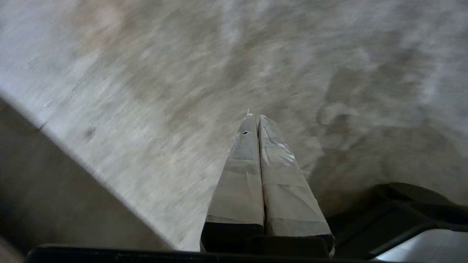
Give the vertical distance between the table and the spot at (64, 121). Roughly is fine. about 0mm
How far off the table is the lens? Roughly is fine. about 514mm
